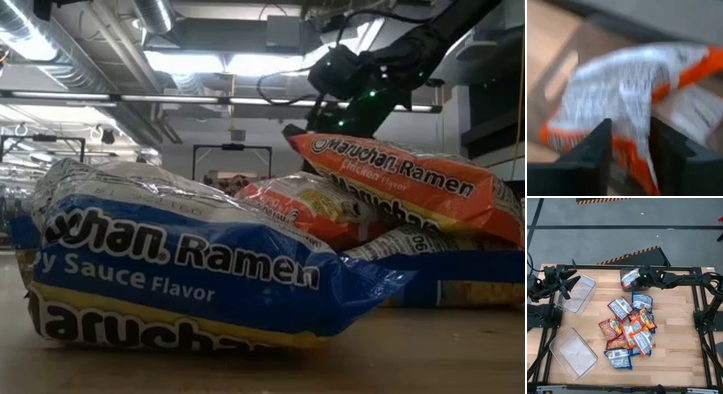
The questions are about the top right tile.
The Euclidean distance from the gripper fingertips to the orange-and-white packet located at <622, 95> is 20 mm.
